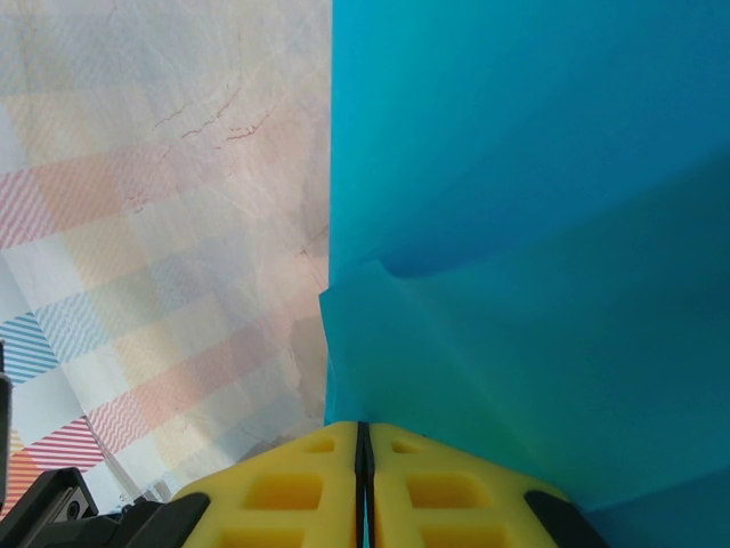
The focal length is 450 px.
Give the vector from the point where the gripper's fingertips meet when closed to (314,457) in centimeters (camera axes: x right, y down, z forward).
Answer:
(-0.9, -0.6, -2.0)

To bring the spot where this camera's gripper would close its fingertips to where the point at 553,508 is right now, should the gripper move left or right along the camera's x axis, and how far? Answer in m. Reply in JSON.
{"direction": "right", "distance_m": 0.023}

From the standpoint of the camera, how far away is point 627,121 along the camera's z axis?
40 mm

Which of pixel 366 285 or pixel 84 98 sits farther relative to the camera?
pixel 84 98

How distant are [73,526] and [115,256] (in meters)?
0.096

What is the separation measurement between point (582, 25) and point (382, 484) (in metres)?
0.060

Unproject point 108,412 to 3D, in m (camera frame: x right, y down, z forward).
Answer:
(-0.229, 0.125, 0.406)

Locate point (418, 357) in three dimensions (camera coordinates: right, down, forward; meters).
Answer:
(0.009, 0.013, 0.072)

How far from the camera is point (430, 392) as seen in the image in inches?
2.87

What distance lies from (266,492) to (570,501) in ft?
0.143

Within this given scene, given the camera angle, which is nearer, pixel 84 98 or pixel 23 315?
pixel 84 98

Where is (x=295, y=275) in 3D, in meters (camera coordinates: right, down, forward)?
(-0.013, 0.000, 0.089)

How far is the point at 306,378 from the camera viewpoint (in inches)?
4.10

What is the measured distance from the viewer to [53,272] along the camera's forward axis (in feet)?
1.001

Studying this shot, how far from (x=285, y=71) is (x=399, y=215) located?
1.14 inches

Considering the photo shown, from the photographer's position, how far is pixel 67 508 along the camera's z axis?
0.453 ft

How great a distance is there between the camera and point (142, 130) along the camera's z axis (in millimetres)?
113

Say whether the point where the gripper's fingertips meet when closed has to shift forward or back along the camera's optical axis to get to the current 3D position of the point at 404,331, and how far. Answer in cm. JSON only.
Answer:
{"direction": "back", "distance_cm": 2.2}

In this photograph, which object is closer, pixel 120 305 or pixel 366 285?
pixel 366 285

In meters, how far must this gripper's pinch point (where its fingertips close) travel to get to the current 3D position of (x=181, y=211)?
0.073

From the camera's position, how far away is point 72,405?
2.089ft

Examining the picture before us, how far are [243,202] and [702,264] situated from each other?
7.7cm

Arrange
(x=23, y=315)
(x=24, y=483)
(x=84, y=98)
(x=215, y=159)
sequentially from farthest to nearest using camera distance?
(x=24, y=483) → (x=23, y=315) → (x=84, y=98) → (x=215, y=159)

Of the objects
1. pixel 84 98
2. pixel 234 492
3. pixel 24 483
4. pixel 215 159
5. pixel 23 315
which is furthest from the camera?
pixel 24 483

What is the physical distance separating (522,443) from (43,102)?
191 millimetres

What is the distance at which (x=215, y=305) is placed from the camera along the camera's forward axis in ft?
0.411

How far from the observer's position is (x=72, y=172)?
173 millimetres
